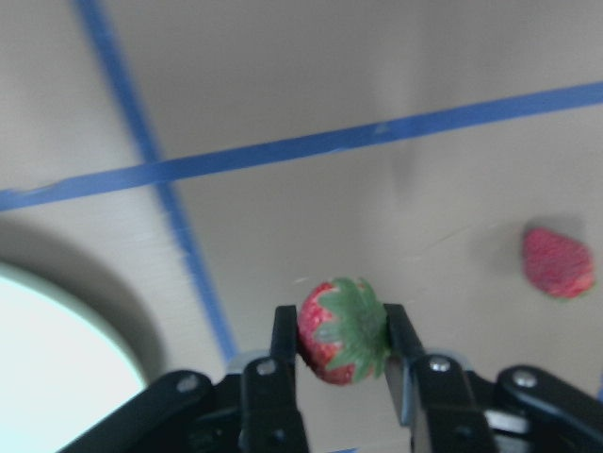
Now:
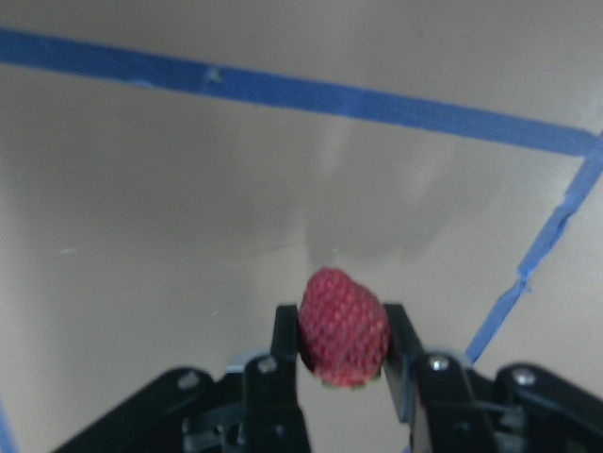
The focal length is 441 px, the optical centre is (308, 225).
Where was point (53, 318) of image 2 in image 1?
hidden
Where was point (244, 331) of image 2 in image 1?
[434, 311]
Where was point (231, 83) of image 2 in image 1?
[394, 130]
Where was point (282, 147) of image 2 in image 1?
[436, 161]
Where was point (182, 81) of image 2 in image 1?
[362, 140]
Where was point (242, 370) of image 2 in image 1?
on the gripper
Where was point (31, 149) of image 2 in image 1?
[273, 216]
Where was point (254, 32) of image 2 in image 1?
[403, 92]
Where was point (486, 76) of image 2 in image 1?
[576, 60]
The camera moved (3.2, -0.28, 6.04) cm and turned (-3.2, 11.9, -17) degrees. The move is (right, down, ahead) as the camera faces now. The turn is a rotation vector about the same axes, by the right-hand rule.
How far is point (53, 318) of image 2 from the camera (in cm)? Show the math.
In image 1: hidden, so can't triangulate
Depth by eye ≈ 18.1 cm
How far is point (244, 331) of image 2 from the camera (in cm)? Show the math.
In image 1: (434, 311)
Lens distortion: small
With the camera's turn undone = (434, 311) rotated by (3.2, -11.9, 17) degrees = (314, 302)
Parallax in x = 314 − 244 = 70 px
Pixels from centre = 314 − 308 = 6 px
Depth = (focal length × move right − pixels from centre × move ahead) ÷ parallax = (441 × 3.2 − 6 × 6.04) ÷ 70 = (1411.2 − 36.24) ÷ 70 = 1374.96 ÷ 70 = 19.6 cm
